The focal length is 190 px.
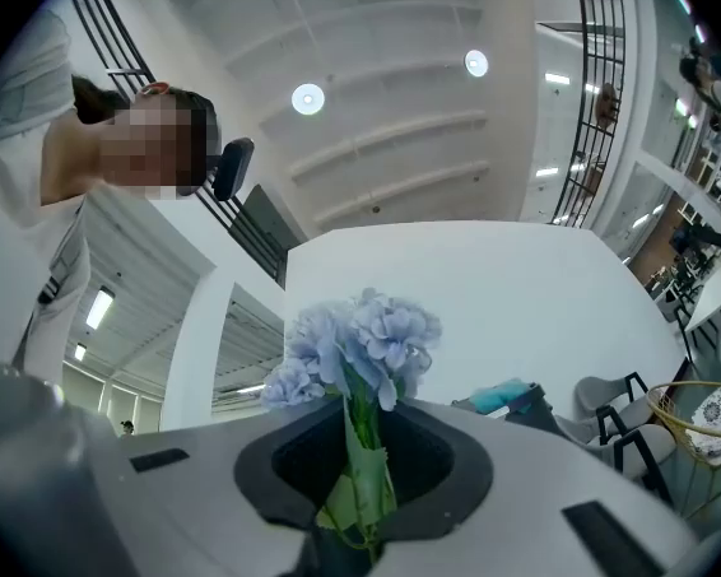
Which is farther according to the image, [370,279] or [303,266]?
[303,266]

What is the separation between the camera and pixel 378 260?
7.020 feet

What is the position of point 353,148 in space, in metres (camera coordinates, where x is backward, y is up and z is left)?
(-4.076, 3.363, 0.181)

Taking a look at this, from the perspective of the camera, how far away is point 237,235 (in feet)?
6.843

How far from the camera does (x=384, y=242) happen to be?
90.82 inches

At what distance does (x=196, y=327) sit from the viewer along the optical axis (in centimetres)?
105.9

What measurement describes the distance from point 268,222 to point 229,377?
3868 millimetres

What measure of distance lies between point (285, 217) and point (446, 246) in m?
3.183

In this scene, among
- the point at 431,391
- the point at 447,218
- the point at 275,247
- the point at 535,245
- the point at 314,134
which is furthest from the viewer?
the point at 447,218

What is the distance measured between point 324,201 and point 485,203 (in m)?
5.265

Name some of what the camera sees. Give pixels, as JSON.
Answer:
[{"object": "blooms", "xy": [357, 343]}]

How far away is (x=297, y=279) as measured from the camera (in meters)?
2.401

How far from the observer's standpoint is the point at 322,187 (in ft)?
15.552

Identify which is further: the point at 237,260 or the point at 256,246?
the point at 256,246

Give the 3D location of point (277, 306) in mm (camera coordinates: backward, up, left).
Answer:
(-2043, -193, 930)

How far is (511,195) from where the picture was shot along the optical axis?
176.41 inches

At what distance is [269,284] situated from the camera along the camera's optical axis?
6.745 ft

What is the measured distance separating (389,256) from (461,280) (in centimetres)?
82.6
